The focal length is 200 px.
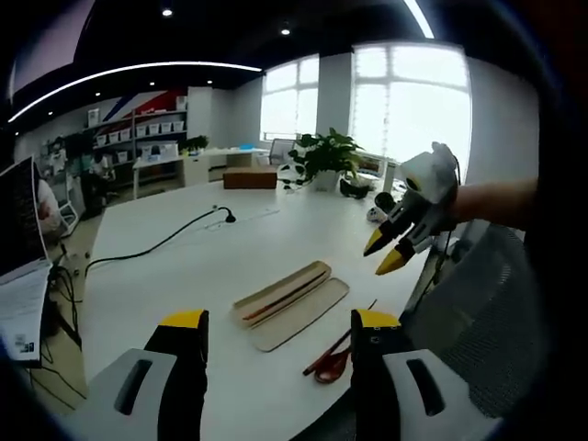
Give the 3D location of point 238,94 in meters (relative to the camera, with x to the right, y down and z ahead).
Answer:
(-1.376, -3.697, 4.635)

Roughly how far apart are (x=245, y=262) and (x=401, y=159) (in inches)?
96.46

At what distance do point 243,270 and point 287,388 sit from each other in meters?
0.291

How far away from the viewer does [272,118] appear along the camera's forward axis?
393.4 cm

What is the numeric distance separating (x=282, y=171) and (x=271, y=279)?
0.800 metres

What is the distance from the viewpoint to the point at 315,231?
64.8 cm

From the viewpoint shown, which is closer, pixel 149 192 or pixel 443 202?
pixel 443 202

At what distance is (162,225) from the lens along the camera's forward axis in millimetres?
618

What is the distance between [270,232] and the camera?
62.5cm

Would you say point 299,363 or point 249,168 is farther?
point 249,168

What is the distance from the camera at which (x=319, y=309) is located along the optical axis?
0.353 m

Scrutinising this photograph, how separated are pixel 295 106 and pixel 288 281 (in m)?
3.809

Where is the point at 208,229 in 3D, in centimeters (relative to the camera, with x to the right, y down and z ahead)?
(-26.2, 2.3, 61.9)

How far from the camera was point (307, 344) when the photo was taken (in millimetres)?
280

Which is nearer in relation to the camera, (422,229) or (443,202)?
(443,202)

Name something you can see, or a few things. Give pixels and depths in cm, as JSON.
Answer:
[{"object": "case", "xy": [289, 296], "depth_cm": 37.5}, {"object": "spoon", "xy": [335, 360], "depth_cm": 23.6}, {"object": "cardboard box", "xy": [250, 179], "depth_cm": 103.3}]

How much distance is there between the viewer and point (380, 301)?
1.199ft

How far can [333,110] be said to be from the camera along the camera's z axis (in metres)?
2.653
